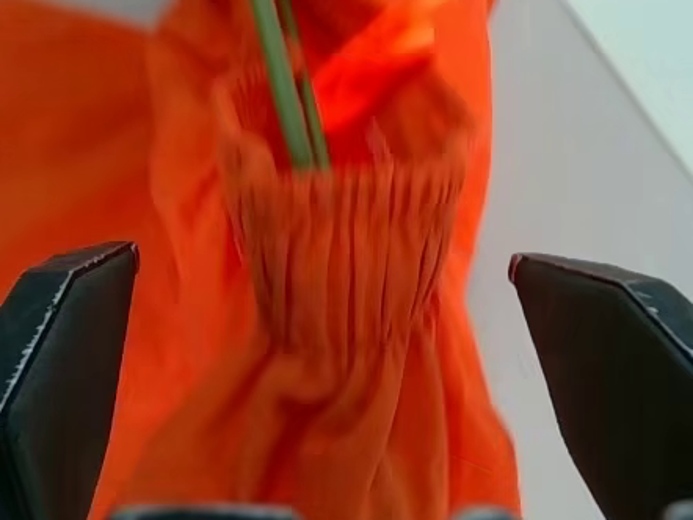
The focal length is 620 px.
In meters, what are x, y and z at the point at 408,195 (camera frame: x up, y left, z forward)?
(0.010, -0.009, 0.096)

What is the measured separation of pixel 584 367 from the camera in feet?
0.28

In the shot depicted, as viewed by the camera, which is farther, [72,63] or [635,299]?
[72,63]

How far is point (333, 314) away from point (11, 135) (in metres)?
0.17

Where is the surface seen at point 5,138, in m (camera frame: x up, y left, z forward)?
(0.044, 0.124, 0.211)

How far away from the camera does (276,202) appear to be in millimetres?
93

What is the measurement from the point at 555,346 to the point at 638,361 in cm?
2.0

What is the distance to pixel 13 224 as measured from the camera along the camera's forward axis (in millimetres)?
202

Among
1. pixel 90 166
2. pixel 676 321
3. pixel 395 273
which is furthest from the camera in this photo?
pixel 90 166

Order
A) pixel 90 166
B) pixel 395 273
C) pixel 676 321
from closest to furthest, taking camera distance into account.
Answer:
pixel 676 321 < pixel 395 273 < pixel 90 166

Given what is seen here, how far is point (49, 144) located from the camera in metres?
0.21

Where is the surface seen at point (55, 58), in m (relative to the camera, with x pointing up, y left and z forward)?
(0.077, 0.111, 0.223)

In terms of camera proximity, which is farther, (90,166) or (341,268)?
(90,166)

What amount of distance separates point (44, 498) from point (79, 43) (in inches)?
8.27

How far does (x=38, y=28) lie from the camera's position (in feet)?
0.74

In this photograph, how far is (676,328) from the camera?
0.07 metres

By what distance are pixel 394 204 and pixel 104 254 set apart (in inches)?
1.72

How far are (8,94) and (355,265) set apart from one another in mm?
185

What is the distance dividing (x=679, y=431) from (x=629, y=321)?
0.042 feet

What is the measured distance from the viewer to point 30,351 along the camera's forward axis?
0.200 feet

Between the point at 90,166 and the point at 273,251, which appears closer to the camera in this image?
the point at 273,251

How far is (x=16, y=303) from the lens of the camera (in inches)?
2.66

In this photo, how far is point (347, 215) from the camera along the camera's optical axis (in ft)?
0.31
